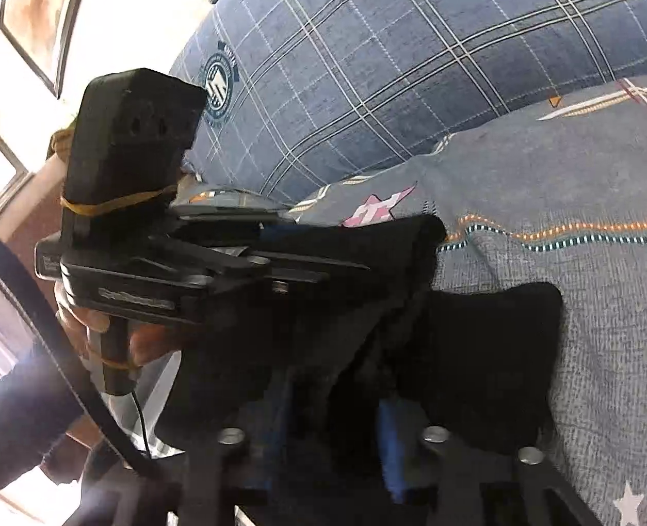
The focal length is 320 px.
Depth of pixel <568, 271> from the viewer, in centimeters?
I'd estimate 10.8 centimeters.
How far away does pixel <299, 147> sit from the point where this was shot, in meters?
0.453 meters from the camera.
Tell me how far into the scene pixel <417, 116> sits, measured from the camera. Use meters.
Somewhere near 0.342 meters.
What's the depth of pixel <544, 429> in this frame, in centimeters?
Roughly 7.9 centimeters.
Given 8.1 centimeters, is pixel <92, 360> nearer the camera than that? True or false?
false
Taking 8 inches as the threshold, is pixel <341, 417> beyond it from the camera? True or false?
false
